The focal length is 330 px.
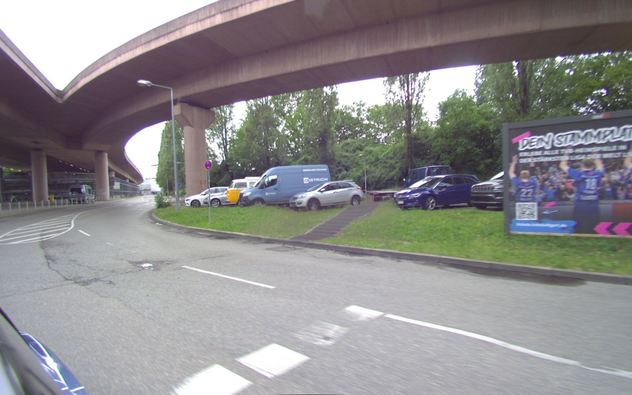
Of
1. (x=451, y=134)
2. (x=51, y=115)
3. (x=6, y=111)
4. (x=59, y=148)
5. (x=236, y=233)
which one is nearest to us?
(x=236, y=233)

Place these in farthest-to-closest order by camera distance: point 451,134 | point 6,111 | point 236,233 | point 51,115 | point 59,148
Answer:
point 59,148
point 51,115
point 6,111
point 451,134
point 236,233

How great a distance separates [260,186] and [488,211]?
1230 centimetres

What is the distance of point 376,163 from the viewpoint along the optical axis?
4008 cm

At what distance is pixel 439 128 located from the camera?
3698 centimetres

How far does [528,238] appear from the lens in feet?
26.3

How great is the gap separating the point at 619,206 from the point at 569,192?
36.0 inches

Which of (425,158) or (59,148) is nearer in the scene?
(425,158)

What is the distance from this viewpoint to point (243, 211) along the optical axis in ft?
59.8

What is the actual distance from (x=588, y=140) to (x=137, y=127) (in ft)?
147

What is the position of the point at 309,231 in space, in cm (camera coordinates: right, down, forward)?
(-4, 113, 1091)

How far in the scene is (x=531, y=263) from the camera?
20.7ft

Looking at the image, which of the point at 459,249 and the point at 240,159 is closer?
the point at 459,249

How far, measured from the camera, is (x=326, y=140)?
40.8 m

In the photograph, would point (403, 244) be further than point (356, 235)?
No

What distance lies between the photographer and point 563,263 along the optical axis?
6030mm

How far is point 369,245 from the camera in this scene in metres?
8.68

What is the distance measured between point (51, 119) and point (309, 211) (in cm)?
5129

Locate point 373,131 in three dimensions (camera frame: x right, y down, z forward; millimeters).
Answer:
(9550, -9688, 50543)

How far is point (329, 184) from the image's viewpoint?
1869 cm

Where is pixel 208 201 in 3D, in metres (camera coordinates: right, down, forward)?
(-7.51, 0.34, 23.95)

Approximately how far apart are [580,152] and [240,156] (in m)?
46.3

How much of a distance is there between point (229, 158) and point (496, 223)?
55654 mm
